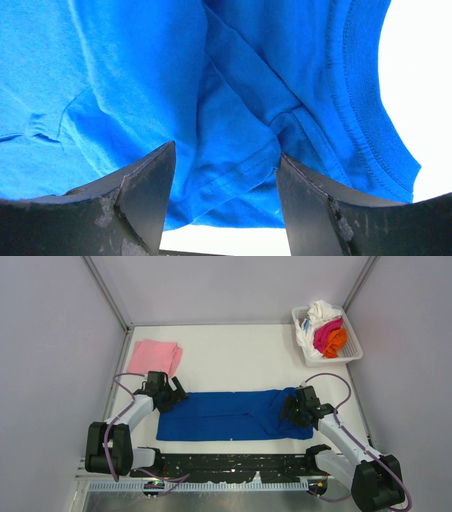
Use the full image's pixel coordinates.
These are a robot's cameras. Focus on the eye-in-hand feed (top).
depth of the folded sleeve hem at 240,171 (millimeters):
160
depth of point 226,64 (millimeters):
134
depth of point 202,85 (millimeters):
142
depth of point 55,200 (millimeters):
65
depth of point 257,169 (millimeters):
154
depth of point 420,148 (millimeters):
135
